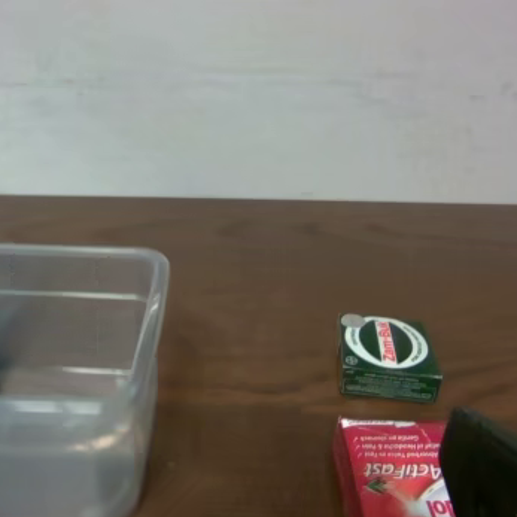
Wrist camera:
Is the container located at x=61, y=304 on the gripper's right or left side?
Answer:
I'm going with left.
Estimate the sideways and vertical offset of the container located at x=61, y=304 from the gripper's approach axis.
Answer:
It's 9.1cm left and 8.0cm down in the gripper's frame.
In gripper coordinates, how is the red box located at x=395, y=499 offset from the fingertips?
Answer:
Travel 9.0cm right, 12.1cm down and 8.7cm forward.
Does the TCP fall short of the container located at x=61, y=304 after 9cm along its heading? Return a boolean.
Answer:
True
